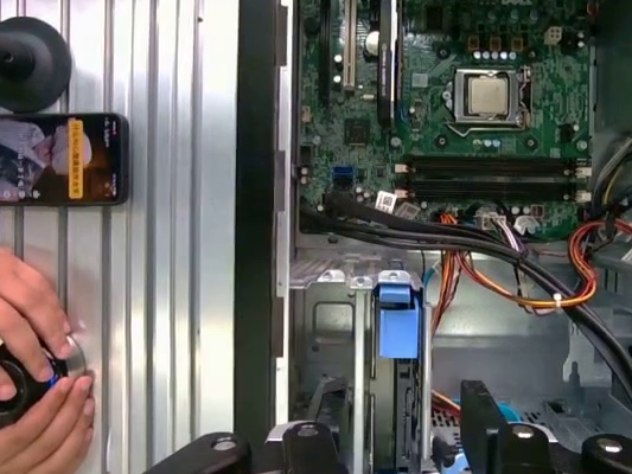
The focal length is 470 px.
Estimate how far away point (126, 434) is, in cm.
41.3
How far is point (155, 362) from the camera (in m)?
0.41
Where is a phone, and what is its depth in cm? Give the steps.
Location: (61, 159)
Endpoints: (64, 114), (64, 205)
Span in the image = 205 − 114 = 91 px
Real span ≈ 7.8 cm
Distance from the camera = focal length × real span / span in the image = 470 × 7.8 / 91 = 40.3 cm
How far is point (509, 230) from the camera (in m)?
0.35
